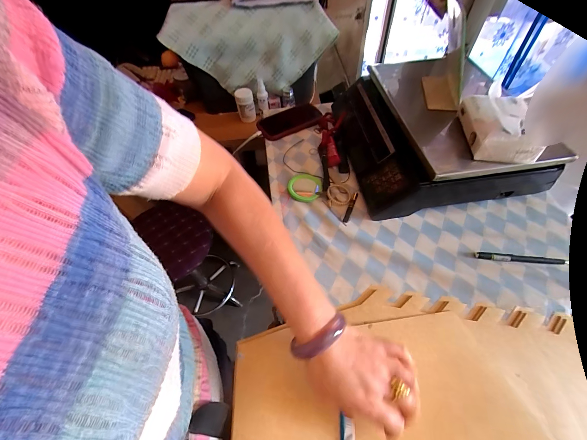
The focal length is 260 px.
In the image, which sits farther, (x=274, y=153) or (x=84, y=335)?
(x=274, y=153)

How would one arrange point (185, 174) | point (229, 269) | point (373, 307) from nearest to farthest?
point (185, 174) → point (373, 307) → point (229, 269)

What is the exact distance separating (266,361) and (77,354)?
263mm

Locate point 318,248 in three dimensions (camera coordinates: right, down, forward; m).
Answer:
(0.044, 0.048, 0.447)

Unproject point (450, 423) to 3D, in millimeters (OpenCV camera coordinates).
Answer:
(185, 239, 310)

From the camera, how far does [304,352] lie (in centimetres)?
27.5

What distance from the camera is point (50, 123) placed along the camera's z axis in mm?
148

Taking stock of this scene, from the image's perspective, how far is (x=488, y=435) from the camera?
301 millimetres

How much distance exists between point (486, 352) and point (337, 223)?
0.273 meters

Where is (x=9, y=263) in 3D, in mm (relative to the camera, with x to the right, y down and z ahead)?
(-126, 19, 121)

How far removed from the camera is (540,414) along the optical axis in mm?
306

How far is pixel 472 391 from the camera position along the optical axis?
32.5 centimetres

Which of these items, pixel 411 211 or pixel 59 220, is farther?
pixel 411 211

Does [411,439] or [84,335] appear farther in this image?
[411,439]

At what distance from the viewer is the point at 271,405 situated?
0.325 m

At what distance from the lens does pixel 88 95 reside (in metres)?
0.175

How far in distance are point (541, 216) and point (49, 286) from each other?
66.0cm

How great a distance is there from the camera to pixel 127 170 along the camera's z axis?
0.207m

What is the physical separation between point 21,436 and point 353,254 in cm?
38.8

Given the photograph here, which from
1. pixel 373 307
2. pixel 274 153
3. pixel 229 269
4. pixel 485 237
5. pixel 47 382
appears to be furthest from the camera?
pixel 229 269

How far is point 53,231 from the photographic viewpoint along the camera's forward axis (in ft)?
0.444

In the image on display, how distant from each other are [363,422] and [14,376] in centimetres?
32.7

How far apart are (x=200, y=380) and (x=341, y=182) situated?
1.297 feet
